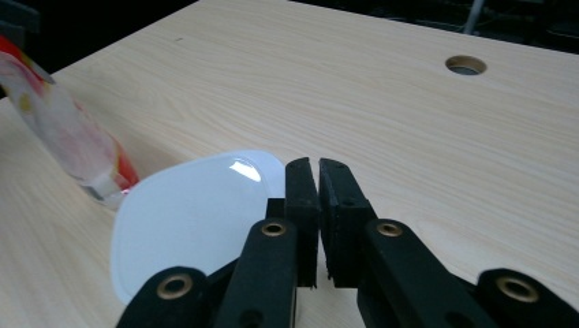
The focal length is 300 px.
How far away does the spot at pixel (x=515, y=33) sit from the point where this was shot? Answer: That's 148.3cm.
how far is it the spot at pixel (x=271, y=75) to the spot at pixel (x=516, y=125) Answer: approx 29.7cm
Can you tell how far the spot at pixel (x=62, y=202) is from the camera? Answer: Roughly 30.1cm.
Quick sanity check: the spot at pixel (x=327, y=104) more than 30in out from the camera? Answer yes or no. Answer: No
